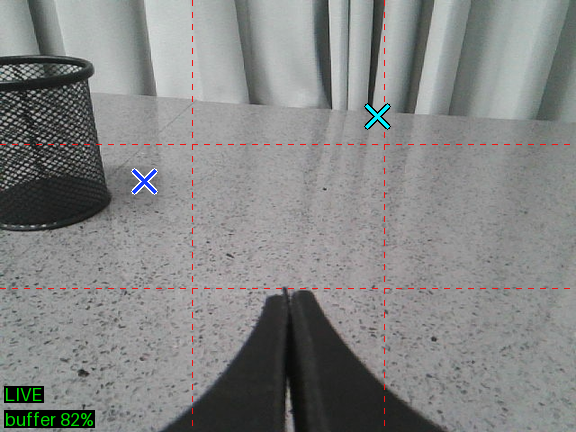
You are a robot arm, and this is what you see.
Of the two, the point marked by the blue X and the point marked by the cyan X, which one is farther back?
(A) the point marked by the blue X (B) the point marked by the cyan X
B
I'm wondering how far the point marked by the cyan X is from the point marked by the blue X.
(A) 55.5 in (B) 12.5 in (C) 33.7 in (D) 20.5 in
B
